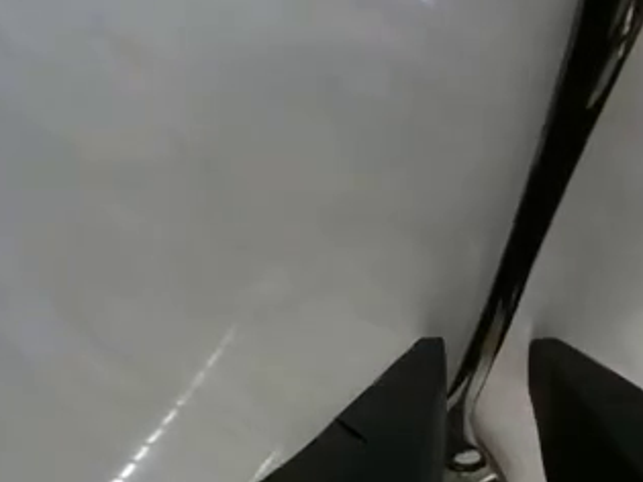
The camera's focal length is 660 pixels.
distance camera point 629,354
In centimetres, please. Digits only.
9.8
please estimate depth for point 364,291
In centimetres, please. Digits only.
10.5
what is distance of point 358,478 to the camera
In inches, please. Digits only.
2.4
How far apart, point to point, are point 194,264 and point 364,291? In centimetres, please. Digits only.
2.7
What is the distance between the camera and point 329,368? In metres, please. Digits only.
0.113
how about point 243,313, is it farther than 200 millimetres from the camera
No
